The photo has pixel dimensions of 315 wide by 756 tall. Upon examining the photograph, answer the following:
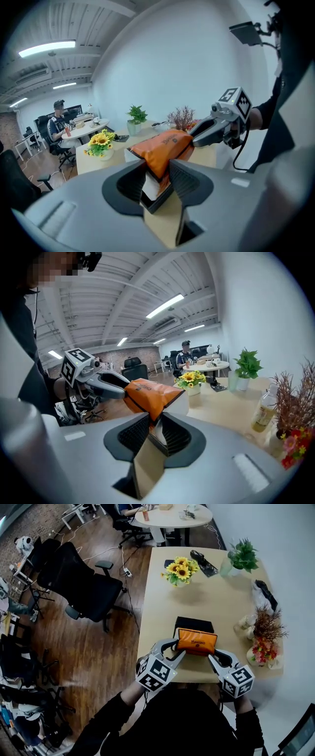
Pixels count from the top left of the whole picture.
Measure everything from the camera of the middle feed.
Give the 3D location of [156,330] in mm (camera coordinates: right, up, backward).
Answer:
(-3, 2779, -4057)

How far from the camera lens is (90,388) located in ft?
0.465

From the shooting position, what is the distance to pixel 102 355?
4016mm

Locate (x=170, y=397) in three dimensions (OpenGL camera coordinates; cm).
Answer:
(2.2, -3.5, -11.5)

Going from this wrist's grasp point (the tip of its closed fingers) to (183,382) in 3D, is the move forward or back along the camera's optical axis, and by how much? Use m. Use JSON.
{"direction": "forward", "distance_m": 0.423}

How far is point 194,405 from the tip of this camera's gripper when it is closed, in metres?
0.413

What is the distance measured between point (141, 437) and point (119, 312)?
9.104 feet

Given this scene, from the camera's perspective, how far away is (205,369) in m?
1.094

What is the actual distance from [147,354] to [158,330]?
2188 mm

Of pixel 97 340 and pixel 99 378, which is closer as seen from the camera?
pixel 99 378

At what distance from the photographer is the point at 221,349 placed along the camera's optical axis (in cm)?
368.6

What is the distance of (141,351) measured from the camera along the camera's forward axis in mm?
5561

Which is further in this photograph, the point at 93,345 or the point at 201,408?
the point at 93,345

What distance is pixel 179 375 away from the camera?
214.6 centimetres

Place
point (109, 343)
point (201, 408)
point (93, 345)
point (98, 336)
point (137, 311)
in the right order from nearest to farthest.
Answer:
point (201, 408), point (137, 311), point (98, 336), point (93, 345), point (109, 343)

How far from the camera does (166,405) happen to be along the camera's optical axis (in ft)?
0.351

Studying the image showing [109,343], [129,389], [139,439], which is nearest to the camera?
[139,439]

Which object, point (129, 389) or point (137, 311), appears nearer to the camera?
point (129, 389)

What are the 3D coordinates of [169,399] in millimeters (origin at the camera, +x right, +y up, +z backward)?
(19, -36, -113)

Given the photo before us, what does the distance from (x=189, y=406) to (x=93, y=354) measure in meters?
5.383

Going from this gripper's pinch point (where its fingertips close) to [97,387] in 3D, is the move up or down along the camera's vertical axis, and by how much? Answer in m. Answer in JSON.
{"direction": "up", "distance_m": 0.028}

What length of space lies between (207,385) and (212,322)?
5.654 metres

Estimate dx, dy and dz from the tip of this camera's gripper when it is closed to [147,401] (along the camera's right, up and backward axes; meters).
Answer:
(-0.009, 0.014, -0.008)

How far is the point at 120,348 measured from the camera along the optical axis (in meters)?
4.564

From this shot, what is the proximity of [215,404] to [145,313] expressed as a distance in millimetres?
3597

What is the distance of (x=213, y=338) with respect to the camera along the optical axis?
3.820 metres

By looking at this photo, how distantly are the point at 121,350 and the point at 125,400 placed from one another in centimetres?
557.5
